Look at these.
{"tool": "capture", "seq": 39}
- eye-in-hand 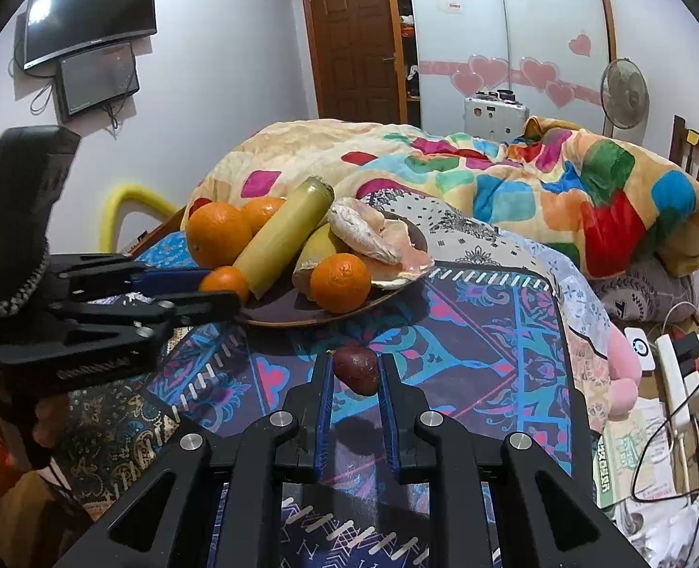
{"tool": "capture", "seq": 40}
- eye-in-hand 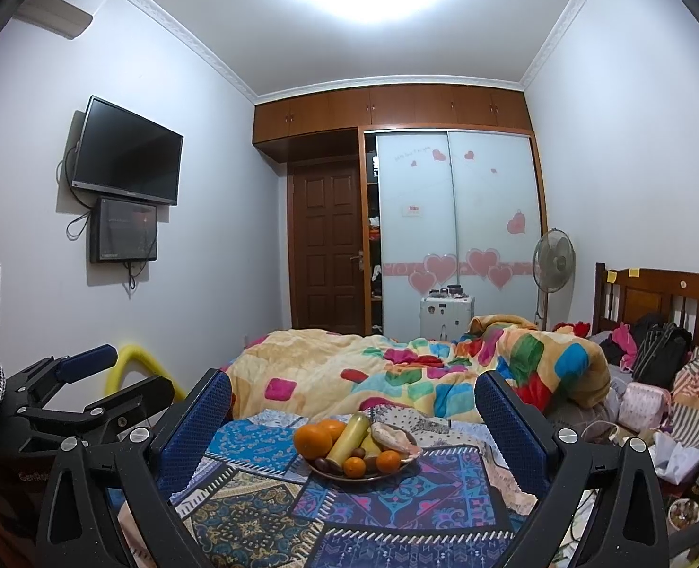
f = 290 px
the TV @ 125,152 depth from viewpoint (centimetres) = 97
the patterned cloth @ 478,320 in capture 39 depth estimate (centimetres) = 19
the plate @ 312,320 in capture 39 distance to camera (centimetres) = 17
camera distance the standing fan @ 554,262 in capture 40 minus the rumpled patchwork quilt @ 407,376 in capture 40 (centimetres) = 65
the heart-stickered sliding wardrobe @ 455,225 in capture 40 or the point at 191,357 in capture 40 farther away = heart-stickered sliding wardrobe @ 455,225 in capture 40
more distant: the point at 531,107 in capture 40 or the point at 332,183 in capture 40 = point at 332,183 in capture 40
